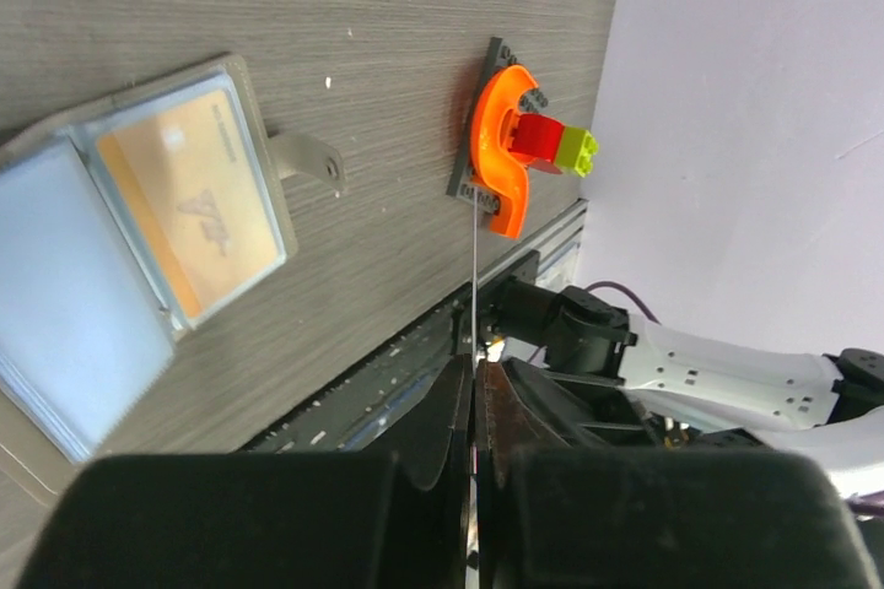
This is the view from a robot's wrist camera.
Prompt: Determine whether the orange credit card is wider than 12 cm.
Response: no

